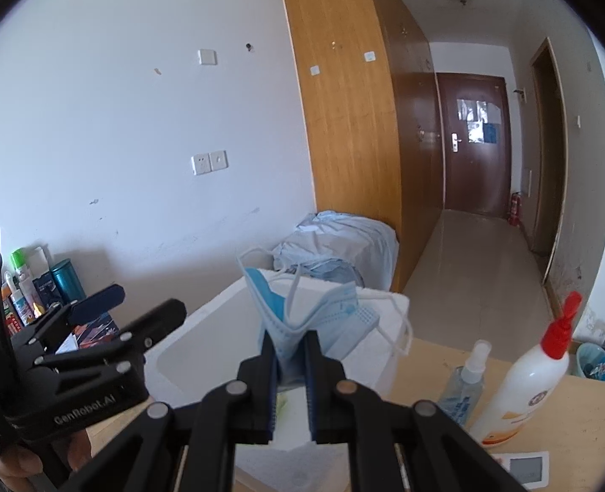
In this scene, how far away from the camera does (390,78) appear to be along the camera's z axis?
1123 mm

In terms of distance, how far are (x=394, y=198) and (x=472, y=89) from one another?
2.836m

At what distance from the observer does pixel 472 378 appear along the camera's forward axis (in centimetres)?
17.9

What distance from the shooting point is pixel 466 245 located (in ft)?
7.456

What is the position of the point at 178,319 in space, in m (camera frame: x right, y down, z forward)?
(-0.075, 0.043, 0.139)

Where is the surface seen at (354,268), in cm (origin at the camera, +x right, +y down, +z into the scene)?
(24.1, 10.0, 117.5)

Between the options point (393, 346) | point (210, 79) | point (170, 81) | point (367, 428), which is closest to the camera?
point (367, 428)

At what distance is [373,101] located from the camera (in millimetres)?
1238

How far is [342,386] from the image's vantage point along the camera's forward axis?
0.249 ft

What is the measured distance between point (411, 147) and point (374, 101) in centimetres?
43.2

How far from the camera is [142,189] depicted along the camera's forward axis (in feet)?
2.679

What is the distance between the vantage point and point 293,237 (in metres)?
1.492

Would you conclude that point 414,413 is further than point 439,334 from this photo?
No

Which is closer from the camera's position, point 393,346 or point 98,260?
point 393,346

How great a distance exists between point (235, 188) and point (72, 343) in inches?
37.50

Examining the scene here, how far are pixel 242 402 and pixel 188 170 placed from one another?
1.064 metres

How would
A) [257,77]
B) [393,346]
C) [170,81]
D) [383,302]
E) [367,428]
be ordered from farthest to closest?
[257,77], [170,81], [383,302], [393,346], [367,428]

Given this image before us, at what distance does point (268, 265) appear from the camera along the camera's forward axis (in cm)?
142.3

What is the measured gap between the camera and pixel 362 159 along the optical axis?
4.695ft

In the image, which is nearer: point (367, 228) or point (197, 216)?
point (197, 216)

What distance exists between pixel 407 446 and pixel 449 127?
3.933 meters

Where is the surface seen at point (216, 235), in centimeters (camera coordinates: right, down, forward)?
(-38.8, -5.3, 112.8)

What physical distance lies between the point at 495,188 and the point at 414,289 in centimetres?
249.7
